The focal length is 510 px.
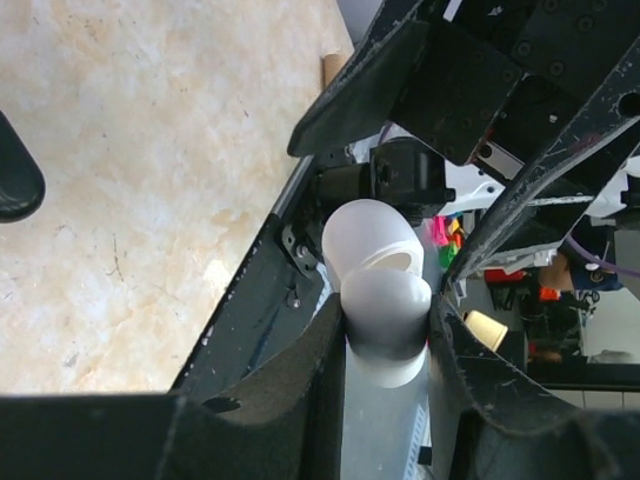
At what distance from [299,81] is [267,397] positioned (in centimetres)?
53.5

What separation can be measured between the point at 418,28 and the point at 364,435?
56.0cm

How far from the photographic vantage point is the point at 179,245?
1.322 feet

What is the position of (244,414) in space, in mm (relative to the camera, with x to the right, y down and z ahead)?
(-10, 23, 68)

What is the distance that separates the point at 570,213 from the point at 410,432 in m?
0.661

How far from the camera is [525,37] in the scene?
185mm

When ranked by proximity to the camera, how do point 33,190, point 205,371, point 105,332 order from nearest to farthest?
point 33,190 < point 105,332 < point 205,371

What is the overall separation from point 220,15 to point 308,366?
1.447ft

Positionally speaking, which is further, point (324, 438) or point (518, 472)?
point (324, 438)

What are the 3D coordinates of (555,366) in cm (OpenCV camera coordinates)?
(225.2, 121.1, 459.0)

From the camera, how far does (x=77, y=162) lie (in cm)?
33.5

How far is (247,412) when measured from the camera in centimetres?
7.0

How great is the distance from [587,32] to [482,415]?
0.544 ft

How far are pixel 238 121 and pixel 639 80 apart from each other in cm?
37.4

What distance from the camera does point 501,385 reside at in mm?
80

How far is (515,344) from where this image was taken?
4.207 meters

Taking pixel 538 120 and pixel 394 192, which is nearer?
pixel 538 120

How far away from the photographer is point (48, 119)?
32.1cm

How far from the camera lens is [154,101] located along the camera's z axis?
39.1cm

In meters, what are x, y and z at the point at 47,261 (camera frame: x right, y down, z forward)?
(-0.155, 0.013, 0.315)

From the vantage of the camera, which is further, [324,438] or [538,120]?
[538,120]

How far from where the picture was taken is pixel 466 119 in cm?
20.8

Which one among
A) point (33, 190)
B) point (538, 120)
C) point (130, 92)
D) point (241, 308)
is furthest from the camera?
point (241, 308)
